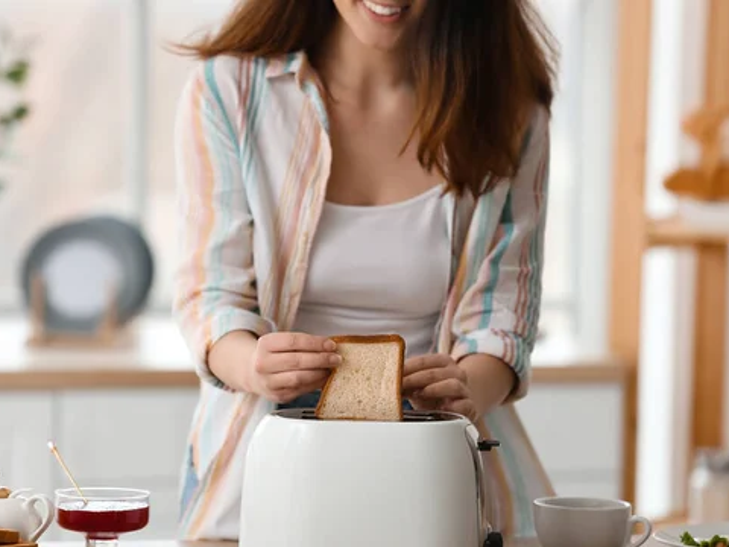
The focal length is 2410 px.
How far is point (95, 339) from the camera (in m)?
5.16
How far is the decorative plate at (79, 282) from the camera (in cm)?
526.8
